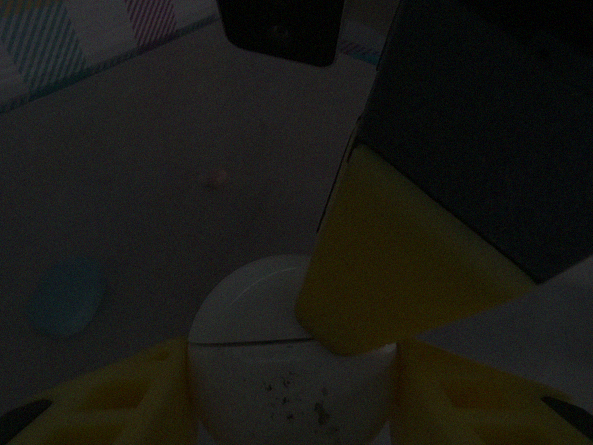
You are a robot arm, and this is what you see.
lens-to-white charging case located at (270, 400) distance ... 7.4 centimetres.
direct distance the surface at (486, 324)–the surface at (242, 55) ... 49.1 centimetres.
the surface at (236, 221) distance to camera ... 34.3 centimetres.
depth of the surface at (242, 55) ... 55.9 centimetres.
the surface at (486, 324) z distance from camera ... 29.3 centimetres.
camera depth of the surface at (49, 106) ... 44.0 centimetres.
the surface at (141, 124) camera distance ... 43.0 centimetres.
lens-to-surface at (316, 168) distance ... 40.1 centimetres.
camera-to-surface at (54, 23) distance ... 45.6 centimetres.
